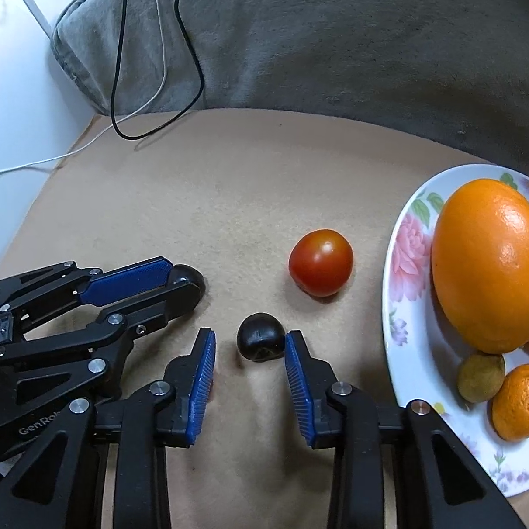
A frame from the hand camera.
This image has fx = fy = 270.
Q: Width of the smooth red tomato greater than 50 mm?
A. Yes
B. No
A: B
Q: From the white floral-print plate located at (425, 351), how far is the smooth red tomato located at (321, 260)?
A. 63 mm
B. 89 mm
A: A
